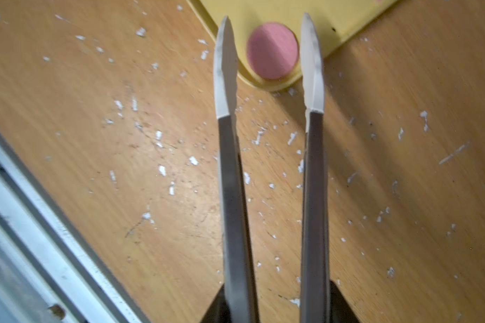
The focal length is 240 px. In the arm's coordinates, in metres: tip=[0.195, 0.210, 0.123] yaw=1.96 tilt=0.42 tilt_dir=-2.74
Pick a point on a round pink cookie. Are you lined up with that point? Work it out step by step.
Round pink cookie: at (272, 43)
Going straight down, the gripper lands at: (274, 215)
Offset right in the image ≈ -0.003 m
Offset up in the image ≈ 0.136 m
Image right, in the arm's axes = (cos(yaw), sin(yaw)) = (cos(1.96), sin(1.96)) = (-0.379, 0.925)
Image up, in the arm's axes = (-sin(yaw), cos(yaw)) = (-0.925, -0.379)
Move = offset right × image right + offset up × image up = -0.003 × (-0.379, 0.925) + 0.136 × (-0.925, -0.379) = (-0.125, -0.054) m
Goal = tip + move = (0.195, 0.210) + (-0.125, -0.054) = (0.070, 0.156) m
Length of the move = √((-0.125)² + (-0.054)²) = 0.136 m
Lined up (within 0.02 m)? 0.136 ≥ 0.02, so no
